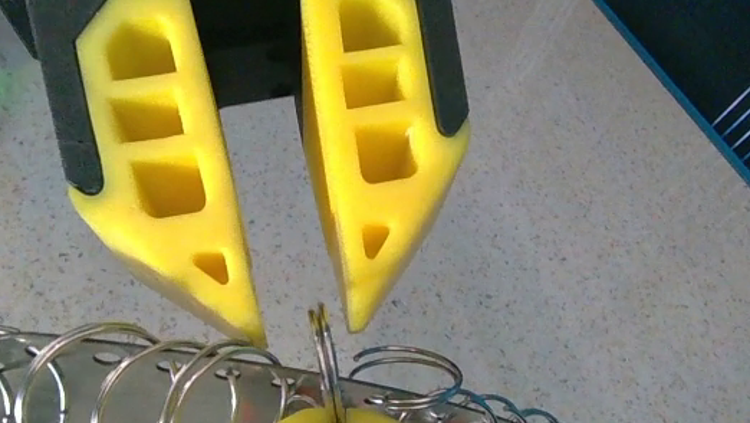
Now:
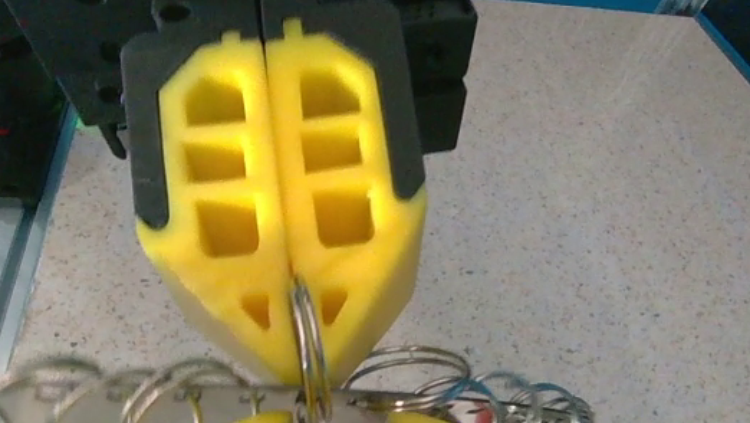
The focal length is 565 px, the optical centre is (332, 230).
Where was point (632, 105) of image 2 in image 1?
[533, 70]
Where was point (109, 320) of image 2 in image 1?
[28, 297]
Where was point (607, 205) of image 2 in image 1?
[514, 161]
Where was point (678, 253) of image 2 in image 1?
[579, 203]
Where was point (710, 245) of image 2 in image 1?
[606, 194]
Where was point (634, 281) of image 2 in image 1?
[542, 229]
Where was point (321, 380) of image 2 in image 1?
moved
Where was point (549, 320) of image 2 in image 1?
[468, 269]
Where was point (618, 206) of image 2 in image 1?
[525, 162]
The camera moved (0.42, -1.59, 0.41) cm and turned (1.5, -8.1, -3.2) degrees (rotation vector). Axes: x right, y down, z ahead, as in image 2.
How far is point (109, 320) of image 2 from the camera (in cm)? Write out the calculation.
Same point in image 1: (28, 297)
Lens distortion: small
Corrected for the turn = (28, 297) rotated by (-1.5, 8.1, 3.2) degrees = (120, 293)
Disparity in y = 293 - 320 = -27 px
Pixels from centre = 293 - 230 = 63 px
Depth = (focal length * move down - pixels from centre * move ahead) / disparity = (565 * (-1.59) - 63 * 0.41) / (-27) = (-898.35 - 25.83) / (-27) = -924.18 / (-27) = 34.2 cm
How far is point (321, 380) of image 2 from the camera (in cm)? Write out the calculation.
Same point in image 1: it moved, so can't triangulate
Depth: about 9.1 cm
